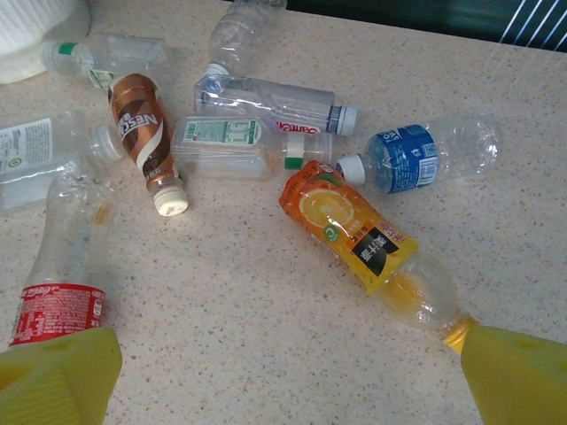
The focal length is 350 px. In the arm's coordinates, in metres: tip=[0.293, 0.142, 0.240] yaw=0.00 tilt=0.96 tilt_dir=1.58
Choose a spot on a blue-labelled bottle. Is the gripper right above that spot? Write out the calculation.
Blue-labelled bottle: pixel (425, 155)
Where the gripper would land: (293, 385)
Offset right in the picture ≈ 0.126 m
Offset up in the picture ≈ 0.192 m
Picture right, in the arm's axes = (cos(yaw), sin(yaw)) = (cos(0.00), sin(0.00)) = (1.000, 0.000)
Picture up, in the arm's axes = (-sin(yaw), cos(yaw)) = (0.000, 1.000)
Move = offset right × picture right + offset up × picture up = 0.126 × (1.000, 0.000) + 0.192 × (0.000, 1.000) = (0.126, 0.192) m
Target = tip + move = (0.293, 0.142) + (0.126, 0.192) = (0.419, 0.334) m
Length of the move = √(0.126² + 0.192²) = 0.230 m
Lined up (within 0.02 m)? 0.230 ≥ 0.02, so no
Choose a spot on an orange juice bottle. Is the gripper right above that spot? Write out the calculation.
Orange juice bottle: pixel (349, 232)
Where the gripper would land: (293, 385)
Offset right in the picture ≈ 0.049 m
Offset up in the picture ≈ 0.115 m
Picture right, in the arm's axes = (cos(yaw), sin(yaw)) = (cos(0.00), sin(0.00)) = (1.000, 0.000)
Picture up, in the arm's axes = (-sin(yaw), cos(yaw)) = (0.000, 1.000)
Move = offset right × picture right + offset up × picture up = 0.049 × (1.000, 0.000) + 0.115 × (0.000, 1.000) = (0.049, 0.115) m
Target = tip + move = (0.293, 0.142) + (0.049, 0.115) = (0.342, 0.257) m
Length of the move = √(0.049² + 0.115²) = 0.125 m
Lined up (within 0.02 m)? 0.125 ≥ 0.02, so no
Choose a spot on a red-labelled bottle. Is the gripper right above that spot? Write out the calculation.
Red-labelled bottle: pixel (55, 300)
Where the gripper would land: (293, 385)
Offset right in the picture ≈ -0.187 m
Offset up in the picture ≈ 0.058 m
Picture right, in the arm's axes = (cos(yaw), sin(yaw)) = (cos(0.00), sin(0.00)) = (1.000, 0.000)
Picture up, in the arm's axes = (-sin(yaw), cos(yaw)) = (0.000, 1.000)
Move = offset right × picture right + offset up × picture up = -0.187 × (1.000, 0.000) + 0.058 × (0.000, 1.000) = (-0.187, 0.058) m
Target = tip + move = (0.293, 0.142) + (-0.187, 0.058) = (0.106, 0.200) m
Length of the move = √((-0.187)² + 0.058²) = 0.196 m
Lined up (within 0.02 m)? 0.196 ≥ 0.02, so no
